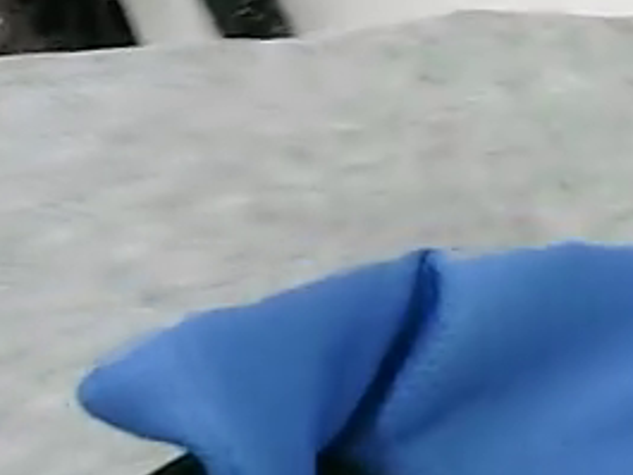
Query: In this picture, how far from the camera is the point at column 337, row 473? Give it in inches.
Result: approx. 5.3 inches
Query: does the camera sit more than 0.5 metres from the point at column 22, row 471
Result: no
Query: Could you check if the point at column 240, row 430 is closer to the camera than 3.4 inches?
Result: no
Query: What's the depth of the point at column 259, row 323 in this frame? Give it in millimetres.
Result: approx. 141 millimetres
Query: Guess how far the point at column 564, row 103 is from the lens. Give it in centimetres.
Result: approx. 41.6 centimetres
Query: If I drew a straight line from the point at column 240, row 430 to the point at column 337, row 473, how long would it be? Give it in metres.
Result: approx. 0.015 metres
